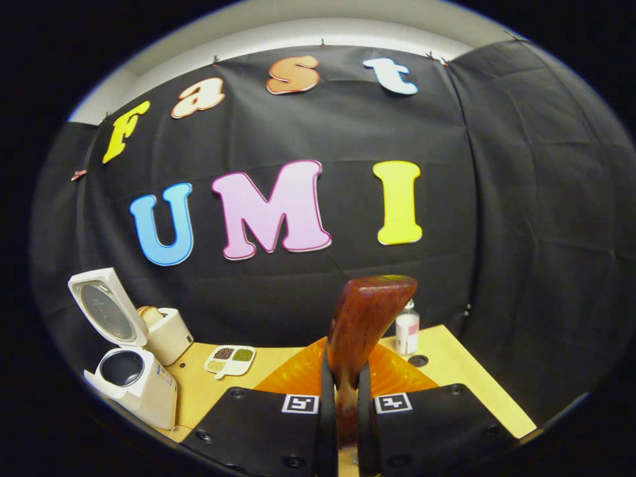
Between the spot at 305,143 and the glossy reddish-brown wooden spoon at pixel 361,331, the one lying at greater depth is the spot at 305,143.
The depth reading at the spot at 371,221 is 66.1 cm.
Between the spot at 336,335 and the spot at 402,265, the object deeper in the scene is the spot at 402,265.
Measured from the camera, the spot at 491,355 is 53.7 cm away.
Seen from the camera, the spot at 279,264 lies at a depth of 66.4 cm.
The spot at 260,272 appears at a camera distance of 66.4 cm.
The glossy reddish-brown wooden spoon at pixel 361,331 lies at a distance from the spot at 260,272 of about 62.6 cm.
